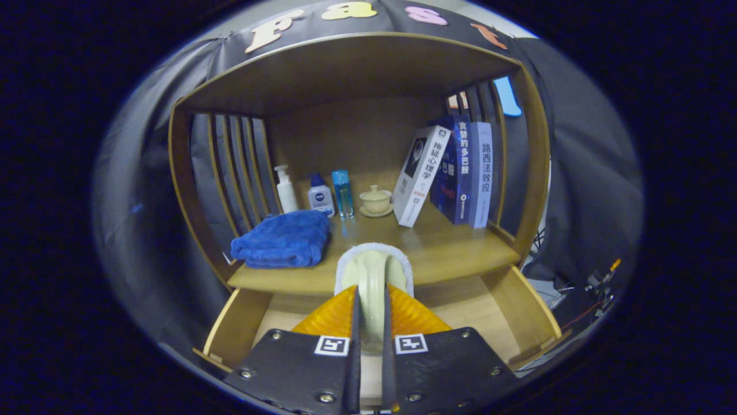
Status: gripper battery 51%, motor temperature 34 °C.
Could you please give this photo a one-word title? Shelf
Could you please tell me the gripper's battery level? 51%
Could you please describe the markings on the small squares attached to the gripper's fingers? Black-and-white tag patterns
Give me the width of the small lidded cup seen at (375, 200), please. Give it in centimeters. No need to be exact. 7 cm.
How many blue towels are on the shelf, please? There is one blue towel on the shelf.
